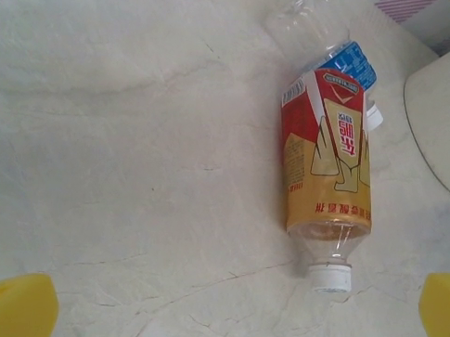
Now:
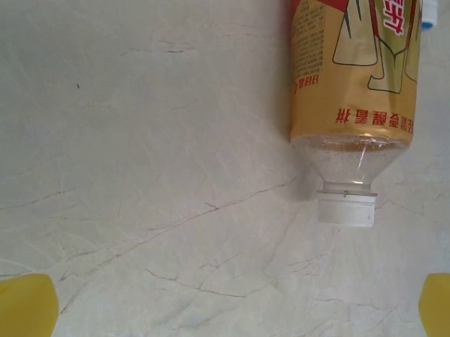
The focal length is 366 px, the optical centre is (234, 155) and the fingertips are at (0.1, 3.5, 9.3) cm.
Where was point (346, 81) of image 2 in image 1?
[320, 185]
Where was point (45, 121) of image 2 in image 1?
[134, 209]
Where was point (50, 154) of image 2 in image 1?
[135, 230]
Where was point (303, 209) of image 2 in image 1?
[300, 285]
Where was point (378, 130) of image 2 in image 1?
[344, 216]
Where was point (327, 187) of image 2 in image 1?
[315, 261]
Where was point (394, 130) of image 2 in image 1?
[355, 216]
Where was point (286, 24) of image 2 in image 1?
[280, 151]
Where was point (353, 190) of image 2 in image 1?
[333, 261]
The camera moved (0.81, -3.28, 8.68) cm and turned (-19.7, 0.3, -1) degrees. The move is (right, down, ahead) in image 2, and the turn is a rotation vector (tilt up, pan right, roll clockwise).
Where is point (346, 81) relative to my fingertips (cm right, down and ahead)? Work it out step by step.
Match in image 1: (320, 185)
Lens distortion: small
Corrected for the turn = (320, 185) rotated by (19.7, -0.3, 1) degrees = (321, 58)
Disparity in x = 321 − 346 = -25 px
Pixels from centre = 321 − 234 = 87 px
Depth = (focal length × move right − pixels from centre × move ahead) ÷ disparity = (366 × 0.81 − 87 × 8.68) ÷ (-25) = (296.46 − 755.16) ÷ (-25) = -458.7 ÷ (-25) = 18.3 cm
Right of the camera = (x − centre x) × depth ÷ focal length = (346 − 234) × 18.3 ÷ 366 = 5.6 cm
Down from the camera = (y − centre y) × depth ÷ focal length = (81 − 155) × 18.3 ÷ 366 = -3.7 cm
Offset = (right, down, depth) − fingertips = (5.6, -3.7, 18.3) − (0.1, 3.5, 9.3) = (5.5, -7.2, 9.0) cm
Between the fingers? no
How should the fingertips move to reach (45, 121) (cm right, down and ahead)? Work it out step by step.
Match in image 1: (134, 209)
Lens distortion: small
Corrected for the turn = (134, 209) rotated by (19.7, -0.3, 1) degrees = (131, 80)
Disparity in x = 131 − 45 = 86 px
Pixels from centre = 131 − 234 = -103 px
Depth = (focal length × move right − pixels from centre × move ahead) ÷ disparity = (366 × 0.81 − (-103) × 8.68) ÷ 86 = (296.46 − (-894.04)) ÷ 86 = 1190.5 ÷ 86 = 13.8 cm
Right of the camera = (x − centre x) × depth ÷ focal length = (45 − 234) × 13.8 ÷ 366 = -7.1 cm
Down from the camera = (y − centre y) × depth ÷ focal length = (121 − 155) × 13.8 ÷ 366 = -1.3 cm
Offset = (right, down, depth) − fingertips = (-7.1, -1.3, 13.8) − (0.1, 3.5, 9.3) = (-7.2, -4.8, 4.5) cm
Between the fingers? no
